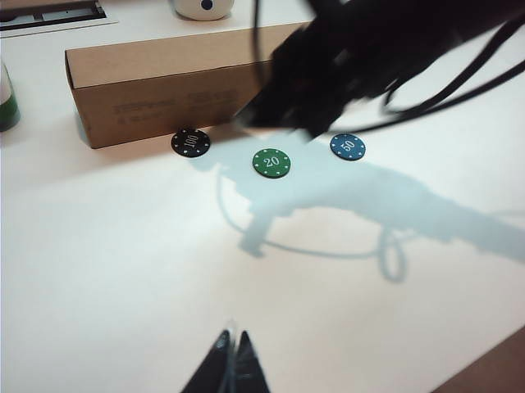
Would rotating the camera to the left push the box at x=143, y=89 further from the centre of view? no
Compared with the black chip at x=190, y=142, is the box at x=143, y=89 the object that calls for a narrower grip from the robot hand? no
When carrying the black chip at x=190, y=142 past obstacles, does the arm need less clearance than with the box at x=143, y=89? yes
Someone sees this photo directly on a screen. Which half, left or right, should they look at to find the box at x=143, y=89? left
